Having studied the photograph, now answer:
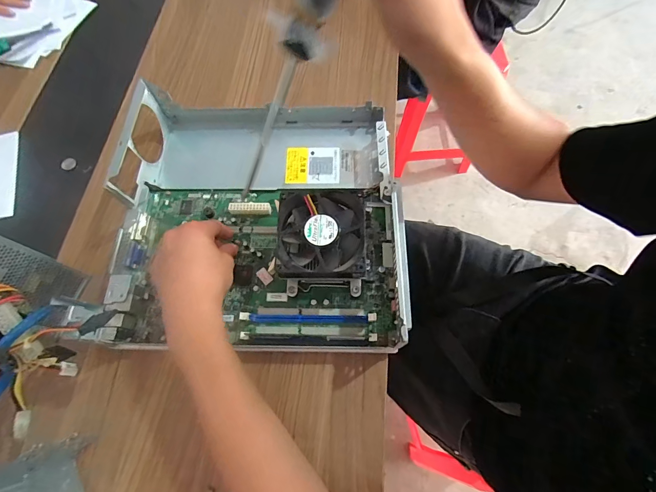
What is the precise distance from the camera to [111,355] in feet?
1.226

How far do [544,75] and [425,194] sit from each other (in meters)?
0.866

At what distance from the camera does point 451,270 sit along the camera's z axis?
469 millimetres

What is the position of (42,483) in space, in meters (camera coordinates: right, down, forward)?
(-0.254, 0.212, 0.296)

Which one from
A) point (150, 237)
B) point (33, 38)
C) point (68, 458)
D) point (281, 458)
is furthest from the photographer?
point (33, 38)

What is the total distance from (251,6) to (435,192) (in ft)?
2.958

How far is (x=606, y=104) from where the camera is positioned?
144.1cm

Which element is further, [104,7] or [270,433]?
[104,7]

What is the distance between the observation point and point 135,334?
0.373 metres

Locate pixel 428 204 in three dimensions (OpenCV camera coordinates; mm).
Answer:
(379, -157, 1249)

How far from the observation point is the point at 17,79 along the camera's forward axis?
1.755 ft

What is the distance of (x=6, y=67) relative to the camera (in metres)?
0.526

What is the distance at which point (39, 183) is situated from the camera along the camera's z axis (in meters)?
0.463

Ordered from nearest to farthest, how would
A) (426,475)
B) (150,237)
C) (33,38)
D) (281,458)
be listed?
(281,458) < (150,237) < (33,38) < (426,475)

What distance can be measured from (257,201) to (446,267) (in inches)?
10.88

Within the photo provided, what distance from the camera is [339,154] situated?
1.521ft

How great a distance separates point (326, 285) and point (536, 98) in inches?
62.01

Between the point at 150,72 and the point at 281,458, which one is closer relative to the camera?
the point at 281,458

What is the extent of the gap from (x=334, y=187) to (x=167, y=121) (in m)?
0.266

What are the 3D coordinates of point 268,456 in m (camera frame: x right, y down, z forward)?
(-0.048, 0.171, 0.270)

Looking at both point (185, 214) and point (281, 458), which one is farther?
point (185, 214)

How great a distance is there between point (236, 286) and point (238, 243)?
0.055m

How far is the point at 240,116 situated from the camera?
477 millimetres
